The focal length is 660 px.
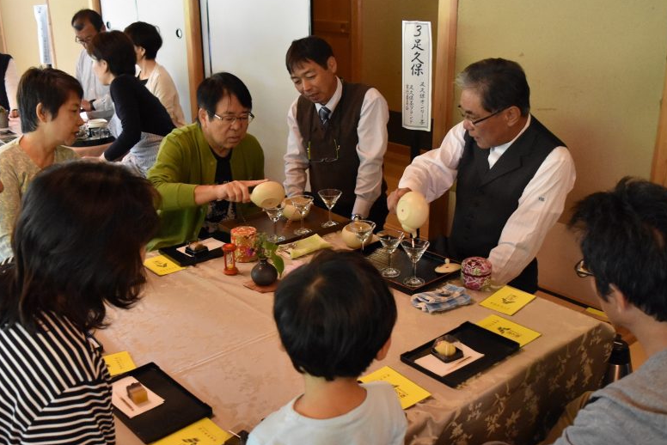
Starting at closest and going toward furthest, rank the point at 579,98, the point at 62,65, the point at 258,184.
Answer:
the point at 258,184, the point at 579,98, the point at 62,65

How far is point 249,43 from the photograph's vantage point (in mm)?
4531

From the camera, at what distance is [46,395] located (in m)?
0.98

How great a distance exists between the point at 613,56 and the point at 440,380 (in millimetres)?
1628

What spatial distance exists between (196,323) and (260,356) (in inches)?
10.2

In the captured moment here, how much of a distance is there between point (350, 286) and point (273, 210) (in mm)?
1263

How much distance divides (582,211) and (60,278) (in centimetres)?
100

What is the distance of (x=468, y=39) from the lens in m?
3.01

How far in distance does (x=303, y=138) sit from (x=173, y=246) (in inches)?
41.6

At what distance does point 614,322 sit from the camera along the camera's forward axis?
1369mm

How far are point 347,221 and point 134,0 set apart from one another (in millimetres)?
3979

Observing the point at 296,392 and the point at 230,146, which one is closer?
the point at 296,392

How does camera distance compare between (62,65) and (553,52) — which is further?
(62,65)

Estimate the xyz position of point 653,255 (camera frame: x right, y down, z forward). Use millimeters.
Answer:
(581, 61, 1241)

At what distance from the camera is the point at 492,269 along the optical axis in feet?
6.74

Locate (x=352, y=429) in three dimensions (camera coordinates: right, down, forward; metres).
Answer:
(0.03, 0.35, 1.09)

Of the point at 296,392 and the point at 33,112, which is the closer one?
the point at 296,392

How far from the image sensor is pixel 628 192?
1.33m

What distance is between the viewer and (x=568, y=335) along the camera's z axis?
5.80 feet

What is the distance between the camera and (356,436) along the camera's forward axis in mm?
1099

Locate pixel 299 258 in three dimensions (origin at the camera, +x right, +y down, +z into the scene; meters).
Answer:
(-0.11, 0.12, 2.19)

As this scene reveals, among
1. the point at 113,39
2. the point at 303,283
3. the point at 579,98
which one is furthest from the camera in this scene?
the point at 113,39

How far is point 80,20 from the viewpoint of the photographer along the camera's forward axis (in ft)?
15.2
